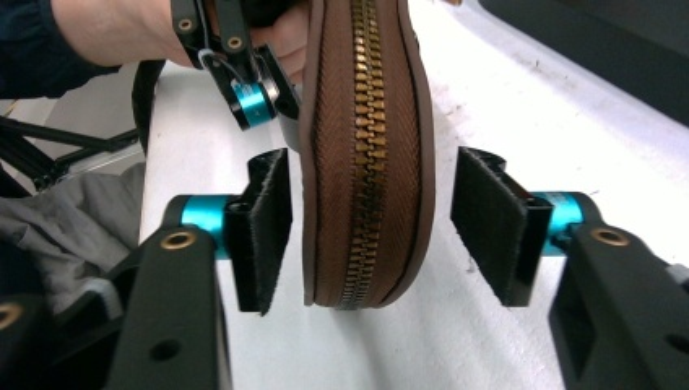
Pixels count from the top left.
Depth-wise, how much farther is the point at <30, 119> than the point at <468, 56>? Measure in cm. Leave out the unit.
Answer: 146.6
Compute the depth of the point at <398, 320> in camera coordinates. Measure in cm. Leave out the unit.
Answer: 14.3
Range to the point at <293, 337>? Measure in cm. Leave out the unit.
Answer: 15.1
Range to the point at <522, 355>? Measure in cm. Leave out the unit.
Answer: 12.5
